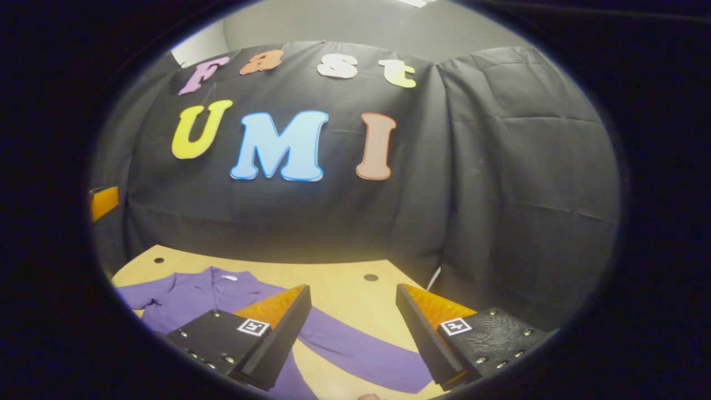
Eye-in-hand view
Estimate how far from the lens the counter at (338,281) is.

52.7 centimetres

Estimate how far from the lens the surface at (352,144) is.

63.5 centimetres

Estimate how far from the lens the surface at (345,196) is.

65.7 centimetres

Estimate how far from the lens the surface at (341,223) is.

66.8 centimetres

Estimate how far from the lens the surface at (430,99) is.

69.6 centimetres

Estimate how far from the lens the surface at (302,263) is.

63.9 centimetres

